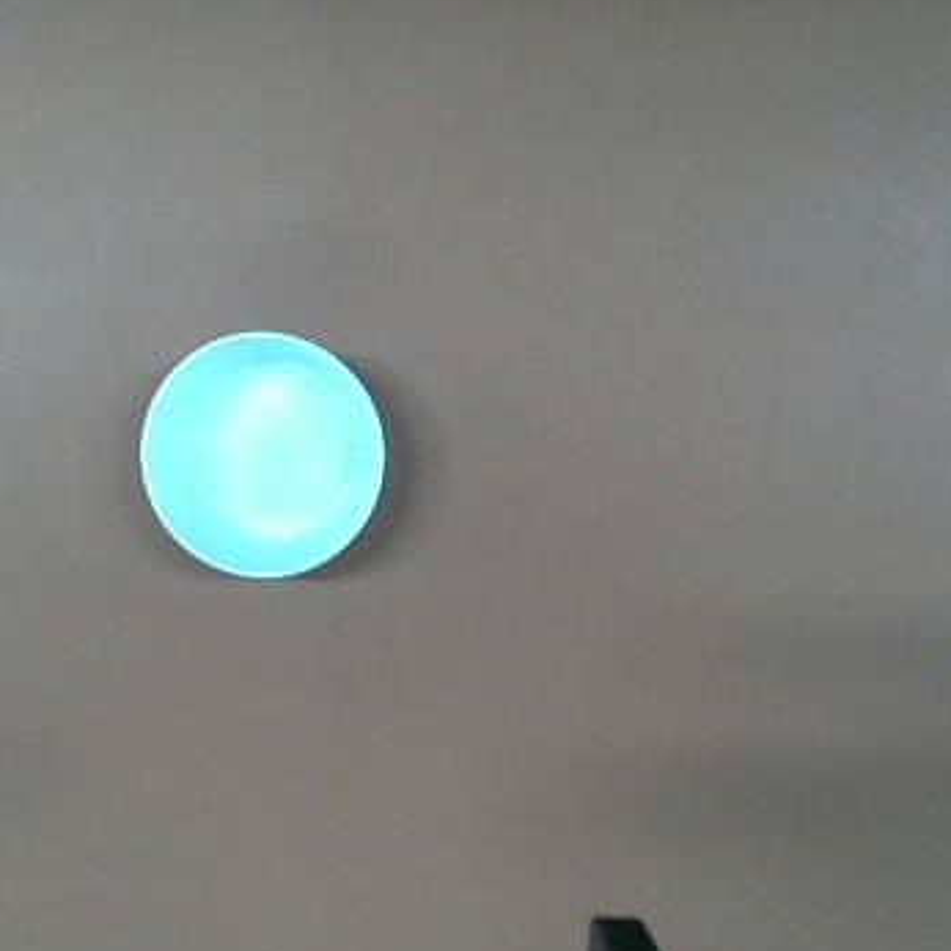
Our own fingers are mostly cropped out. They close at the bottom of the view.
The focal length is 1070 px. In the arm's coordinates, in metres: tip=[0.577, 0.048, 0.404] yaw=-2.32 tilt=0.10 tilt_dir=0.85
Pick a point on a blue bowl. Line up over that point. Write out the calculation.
Blue bowl: pixel (259, 454)
Spot straight below the gripper: (405, 575)
Error right in the picture ≈ -0.075 m
Error up in the picture ≈ 0.064 m
Picture right, in the arm's axes = (cos(yaw), sin(yaw)) = (cos(-2.32), sin(-2.32)) = (-0.681, -0.732)
Picture up, in the arm's axes = (-sin(yaw), cos(yaw)) = (0.732, -0.681)
Move = error right × picture right + error up × picture up = -0.075 × (-0.681, -0.732) + 0.064 × (0.732, -0.681) = (0.098, 0.011) m
New position = tip + move = (0.577, 0.048) + (0.098, 0.011) = (0.675, 0.059) m
Distance to move = √(0.098² + 0.011²) = 0.099 m
Already lined up (within 0.02 m)? 0.099 ≥ 0.02, so no
